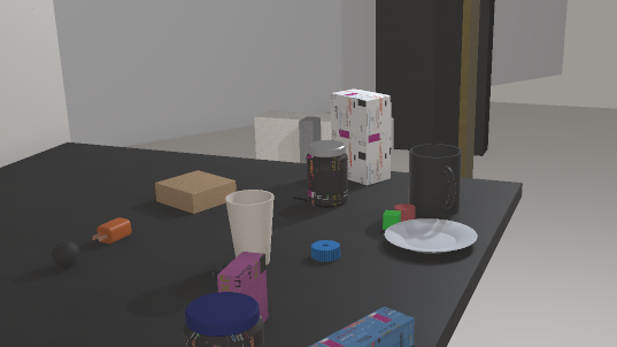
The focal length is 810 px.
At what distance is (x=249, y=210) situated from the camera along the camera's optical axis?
3.723 ft

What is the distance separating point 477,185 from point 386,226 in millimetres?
292

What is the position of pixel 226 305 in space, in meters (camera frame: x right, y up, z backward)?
(-0.085, -0.137, -0.837)

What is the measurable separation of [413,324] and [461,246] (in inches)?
11.52

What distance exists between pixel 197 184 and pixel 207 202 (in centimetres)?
4.5

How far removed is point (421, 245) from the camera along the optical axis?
1.227 metres

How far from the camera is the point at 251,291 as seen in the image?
3.140 feet

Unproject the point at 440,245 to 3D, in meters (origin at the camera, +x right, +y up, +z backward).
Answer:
(0.201, -0.109, -1.225)

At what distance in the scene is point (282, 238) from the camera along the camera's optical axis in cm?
128.2

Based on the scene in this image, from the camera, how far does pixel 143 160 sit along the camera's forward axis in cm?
174.5

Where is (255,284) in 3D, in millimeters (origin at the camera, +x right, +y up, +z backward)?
(-64, -133, -970)

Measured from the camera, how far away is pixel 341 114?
5.076 ft

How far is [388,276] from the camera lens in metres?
1.130

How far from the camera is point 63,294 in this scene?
1.102 m

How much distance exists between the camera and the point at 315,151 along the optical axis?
1.391 metres

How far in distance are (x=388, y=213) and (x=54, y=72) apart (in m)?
0.940
